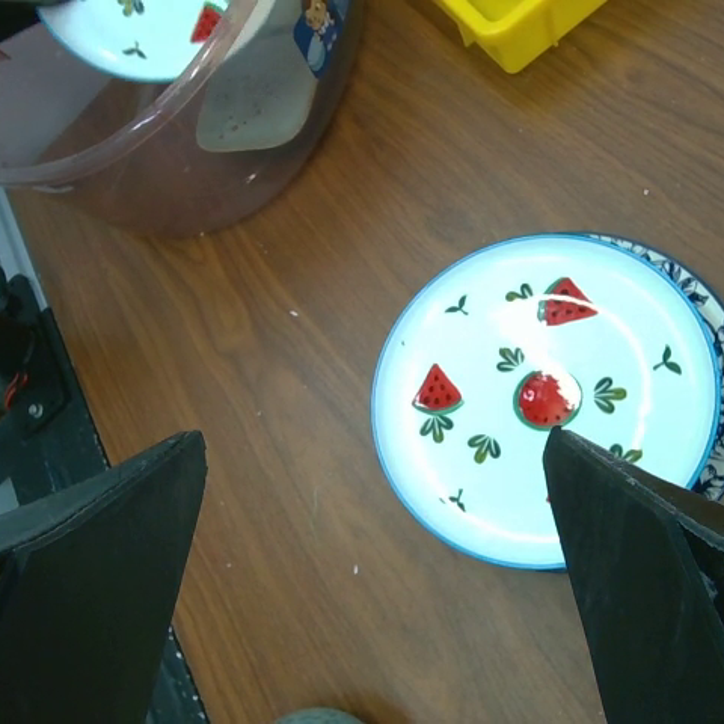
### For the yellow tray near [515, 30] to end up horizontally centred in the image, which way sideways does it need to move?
left

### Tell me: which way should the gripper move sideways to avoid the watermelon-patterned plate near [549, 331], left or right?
left

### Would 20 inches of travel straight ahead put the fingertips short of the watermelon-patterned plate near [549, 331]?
nope

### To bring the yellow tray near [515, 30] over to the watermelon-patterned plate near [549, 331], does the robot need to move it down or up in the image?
down

